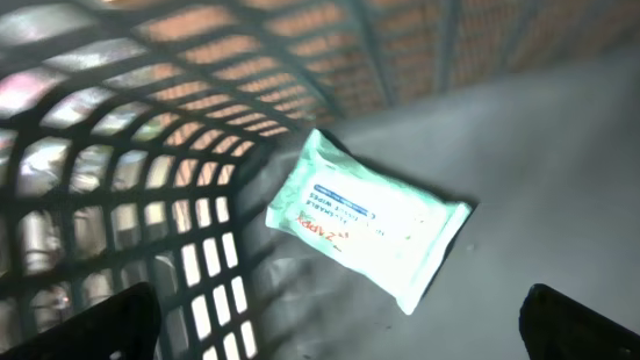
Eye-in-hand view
Question: Depth reading at the surface at (633, 129) (mm)? A rough figure will do.
Answer: 241 millimeters

Question: Depth reading at the surface at (362, 245) (mm)? A rough figure will do.
Answer: 270 millimeters

Question: Depth reading at the surface at (349, 252) (mm)? A rough figure will do.
Answer: 273 millimeters

Question: Depth reading at the surface at (416, 256) (mm)? A rough figure will do.
Answer: 262 millimeters

